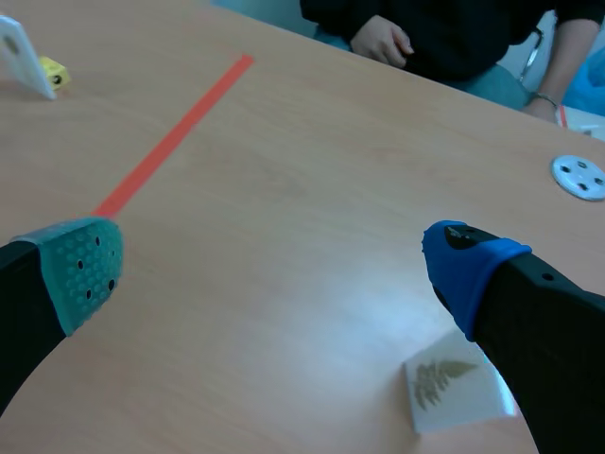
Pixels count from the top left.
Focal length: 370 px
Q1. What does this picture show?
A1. It shows a gripper's two fingers above a light wood-look table holding a few small objects, with a person seated beyond it.

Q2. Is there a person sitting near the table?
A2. Yes, at the far side.

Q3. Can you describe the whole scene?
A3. A light wood-look tabletop fills most of the view, with a strip of red tape on it and a few small objects, including a white block-like item with a fern leaf design and a white disc with dark spots. Two dark gripper fingers, one with a teal tip and one with a blue covering, reach in from the sides. A person in dark clothing sits at the far side of the table.

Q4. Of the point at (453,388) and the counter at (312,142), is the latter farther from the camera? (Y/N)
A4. Y

